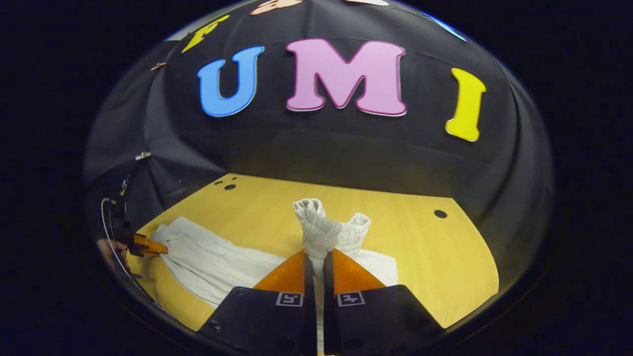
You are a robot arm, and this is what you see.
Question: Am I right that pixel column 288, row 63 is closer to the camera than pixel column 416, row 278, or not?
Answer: no

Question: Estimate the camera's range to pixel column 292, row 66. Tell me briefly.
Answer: 15.1 inches or so.

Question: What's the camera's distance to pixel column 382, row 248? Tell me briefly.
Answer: 13.2 inches from the camera.

